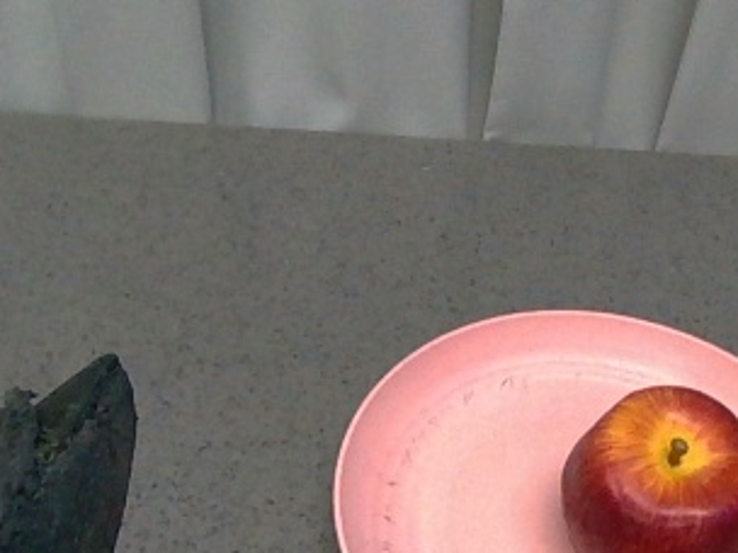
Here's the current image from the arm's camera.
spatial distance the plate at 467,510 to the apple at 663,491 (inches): 4
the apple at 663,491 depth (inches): 14
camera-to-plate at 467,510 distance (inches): 17
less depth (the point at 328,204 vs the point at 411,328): point at 411,328
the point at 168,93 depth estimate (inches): 28
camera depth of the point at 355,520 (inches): 16
